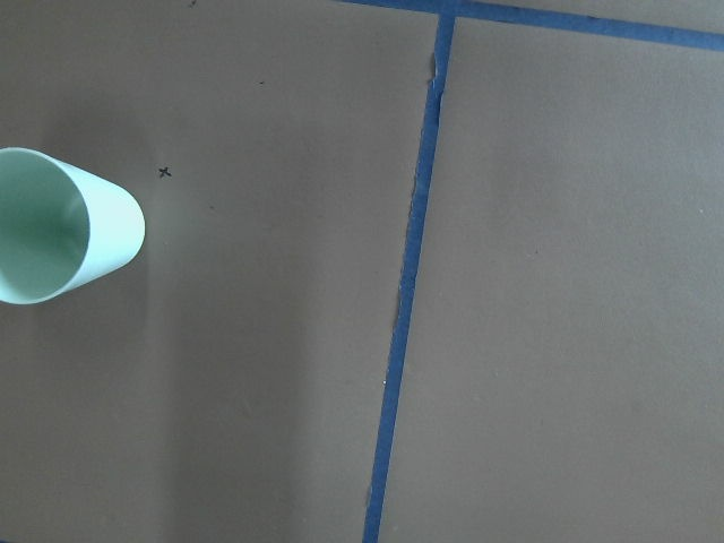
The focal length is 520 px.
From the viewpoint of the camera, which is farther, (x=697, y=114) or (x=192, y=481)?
(x=192, y=481)

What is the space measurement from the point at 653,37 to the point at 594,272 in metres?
0.147

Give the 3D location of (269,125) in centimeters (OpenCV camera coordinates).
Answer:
(-5.9, -9.1, 33.0)

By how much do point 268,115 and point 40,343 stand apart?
0.213m

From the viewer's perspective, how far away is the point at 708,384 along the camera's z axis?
336mm

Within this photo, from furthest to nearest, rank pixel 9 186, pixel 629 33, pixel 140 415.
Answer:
1. pixel 140 415
2. pixel 629 33
3. pixel 9 186

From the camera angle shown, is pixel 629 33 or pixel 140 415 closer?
pixel 629 33

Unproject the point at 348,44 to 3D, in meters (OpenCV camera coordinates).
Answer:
(-0.009, -0.140, 0.324)

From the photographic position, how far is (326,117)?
1.077ft

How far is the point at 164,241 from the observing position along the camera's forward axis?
338 mm

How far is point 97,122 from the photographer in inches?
13.08

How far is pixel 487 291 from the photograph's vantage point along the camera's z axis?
0.335 m

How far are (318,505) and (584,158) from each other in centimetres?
28.3

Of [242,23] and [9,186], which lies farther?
[242,23]

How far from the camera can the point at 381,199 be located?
0.332 meters

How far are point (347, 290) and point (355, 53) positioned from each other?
0.485 feet

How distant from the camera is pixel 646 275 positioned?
33.1 cm

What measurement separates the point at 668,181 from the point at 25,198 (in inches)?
15.12

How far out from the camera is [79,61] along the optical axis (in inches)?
12.97

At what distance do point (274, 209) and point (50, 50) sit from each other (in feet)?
0.568

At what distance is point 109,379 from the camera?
1.135ft

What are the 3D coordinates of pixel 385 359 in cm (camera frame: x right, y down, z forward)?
(1.4, 5.8, 34.0)

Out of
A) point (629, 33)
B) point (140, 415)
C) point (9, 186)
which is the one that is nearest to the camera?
point (9, 186)
